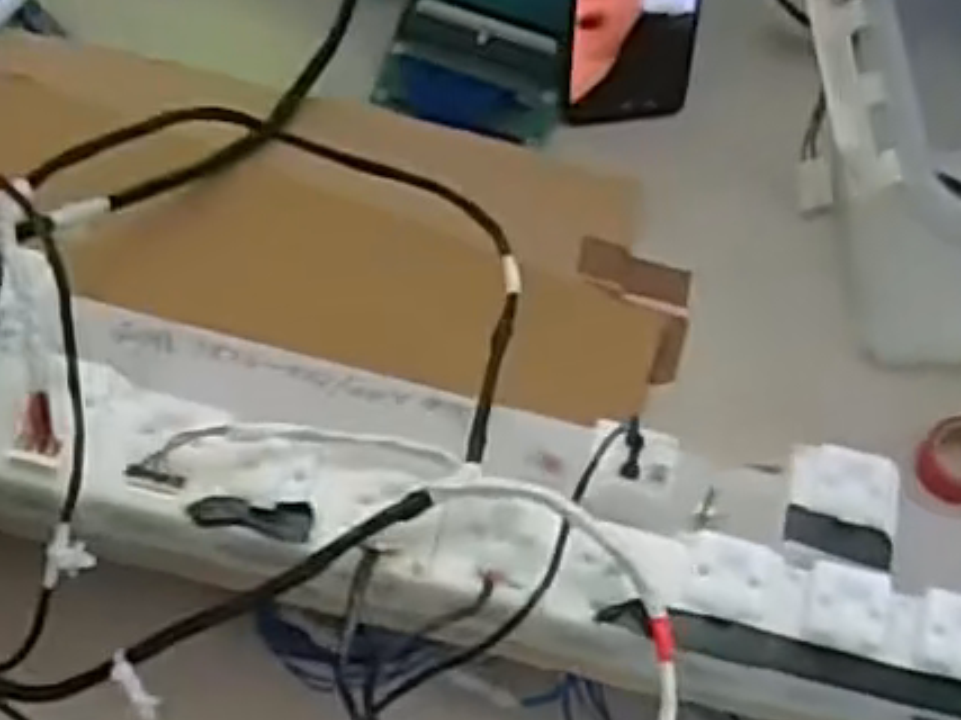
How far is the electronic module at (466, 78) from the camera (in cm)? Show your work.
Edges: (385, 53), (559, 111)
Actual span: about 10.9 cm
Span in the image = sqrt((559 - 385)^2 + (111 - 53)^2) = 183 px
Focal length: about 1290 px
Depth = focal length * actual span / span in the image = 1290 * 10.9 / 183 = 76.8 cm
